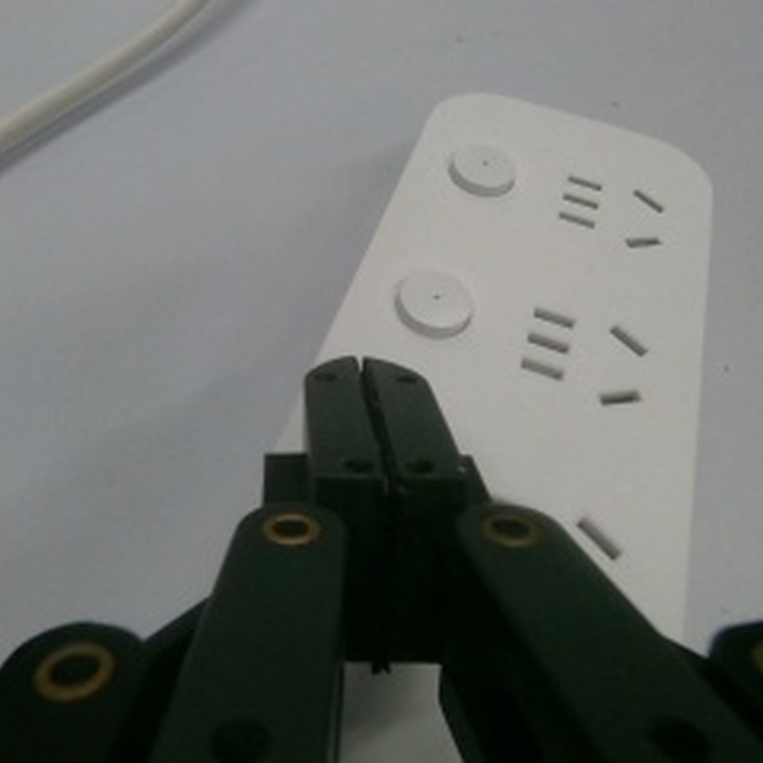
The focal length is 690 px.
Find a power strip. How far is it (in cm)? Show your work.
Pixel: (526, 294)
Edges: (370, 252), (698, 405)
Size in pixels = √((698 − 370)² + (405 − 252)²) = 362 px
Physical size ≈ 6.7 cm
Distance = focal length × physical size / size in pixels = 690 × 6.7 / 362 = 12.8 cm
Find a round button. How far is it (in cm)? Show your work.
Pixel: (430, 294)
Edges: (398, 306), (472, 306)
Size in pixels = 472 − 398 = 74 px
Physical size ≈ 1.4 cm
Distance = focal length × physical size / size in pixels = 690 × 1.4 / 74 = 13.1 cm
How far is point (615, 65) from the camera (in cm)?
23.7
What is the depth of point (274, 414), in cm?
15.3
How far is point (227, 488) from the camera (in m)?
0.143
